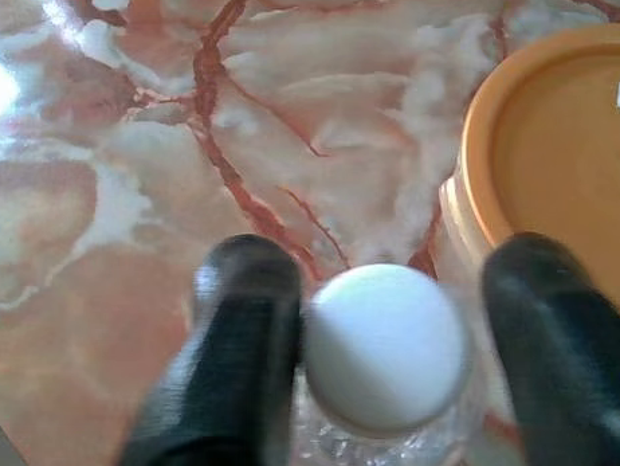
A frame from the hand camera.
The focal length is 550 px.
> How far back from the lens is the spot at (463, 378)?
9.1 centimetres
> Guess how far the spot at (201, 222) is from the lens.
24.7 centimetres
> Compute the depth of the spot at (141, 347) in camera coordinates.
22.6 centimetres
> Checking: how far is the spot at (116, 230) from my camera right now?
24.9 centimetres
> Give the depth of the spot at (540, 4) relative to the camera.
28.5 centimetres
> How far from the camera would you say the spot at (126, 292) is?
23.6 centimetres
